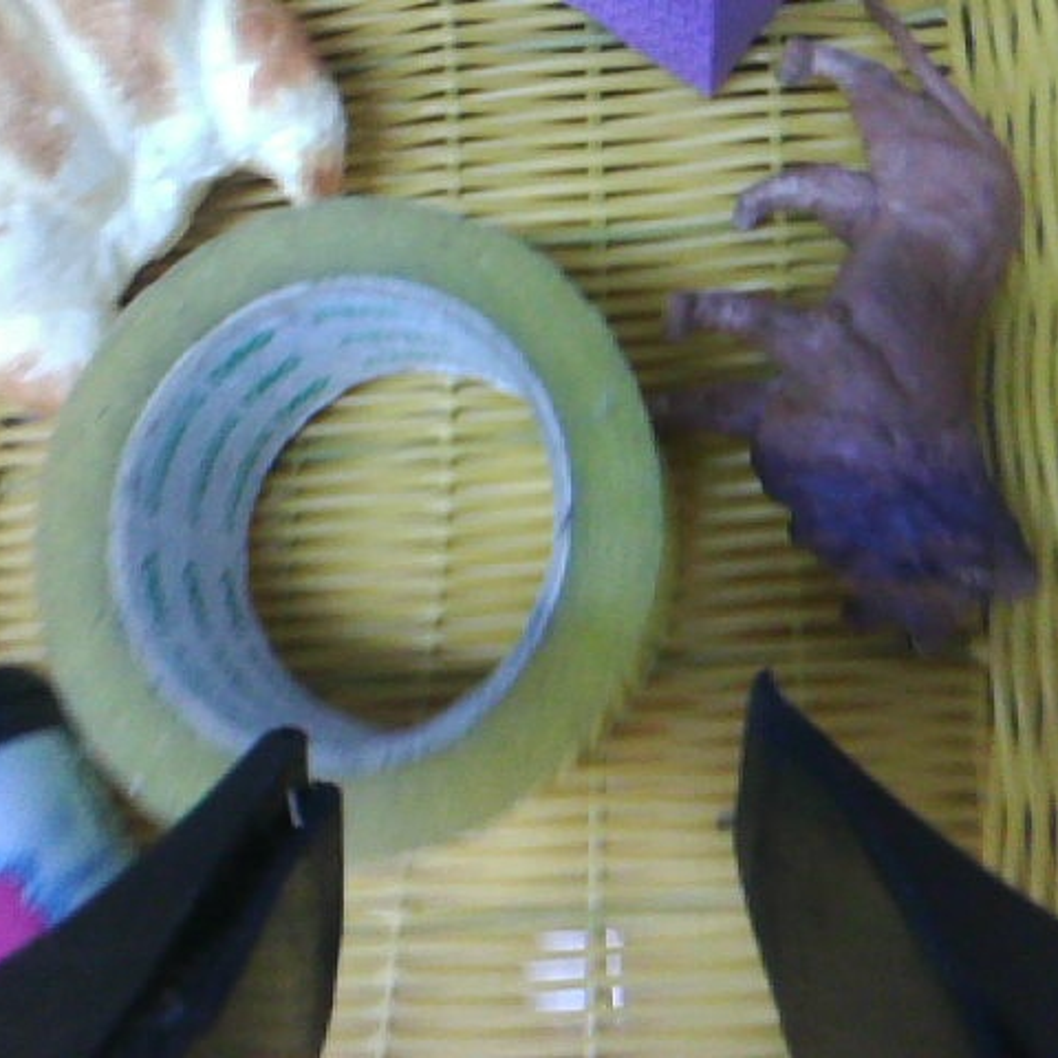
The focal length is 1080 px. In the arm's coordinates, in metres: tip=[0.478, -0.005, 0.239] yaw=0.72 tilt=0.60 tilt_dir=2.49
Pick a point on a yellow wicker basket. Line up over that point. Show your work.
Yellow wicker basket: at (578, 926)
Spot straight below the gripper: (607, 780)
Error right in the image ≈ -0.007 m
Error up in the image ≈ -0.028 m
Image right, in the arm's axes = (cos(yaw), sin(yaw)) = (cos(0.72), sin(0.72)) = (0.752, 0.659)
Image up, in the arm's axes = (-sin(yaw), cos(yaw)) = (-0.659, 0.752)
Move = error right * image right + error up * image up = -0.007 * (0.752, 0.659) + (-0.028) * (-0.659, 0.752) = (0.013, -0.026) m
New position = tip + move = (0.478, -0.005) + (0.013, -0.026) = (0.491, -0.031) m
Distance to move = sqrt(0.013^2 + (-0.026)^2) = 0.029 m
Lined up before the move (within 0.02 m)? 0.029 >= 0.02, so no
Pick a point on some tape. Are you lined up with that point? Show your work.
Tape: at (309, 303)
Spot straight below the gripper: (607, 780)
Error right in the image ≈ -0.046 m
Error up in the image ≈ 0.084 m
Image right, in the arm's axes = (cos(yaw), sin(yaw)) = (cos(0.72), sin(0.72)) = (0.752, 0.659)
Image up, in the arm's axes = (-sin(yaw), cos(yaw)) = (-0.659, 0.752)
Move = error right * image right + error up * image up = -0.046 * (0.752, 0.659) + 0.084 * (-0.659, 0.752) = (-0.090, 0.033) m
New position = tip + move = (0.478, -0.005) + (-0.090, 0.033) = (0.388, 0.028) m
Distance to move = sqrt((-0.090)^2 + 0.033^2) = 0.096 m
Lined up (within 0.02 m)? 0.096 >= 0.02, so no
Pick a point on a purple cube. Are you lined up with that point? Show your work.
Purple cube: at (697, 38)
Spot straight below the gripper: (607, 780)
Error right in the image ≈ 0.025 m
Error up in the image ≈ 0.141 m
Image right, in the arm's axes = (cos(yaw), sin(yaw)) = (cos(0.72), sin(0.72)) = (0.752, 0.659)
Image up, in the arm's axes = (-sin(yaw), cos(yaw)) = (-0.659, 0.752)
Move = error right * image right + error up * image up = 0.025 * (0.752, 0.659) + 0.141 * (-0.659, 0.752) = (-0.074, 0.123) m
New position = tip + move = (0.478, -0.005) + (-0.074, 0.123) = (0.404, 0.118) m
Distance to move = sqrt((-0.074)^2 + 0.123^2) = 0.144 m
Lined up (within 0.02 m)? 0.144 >= 0.02, so no
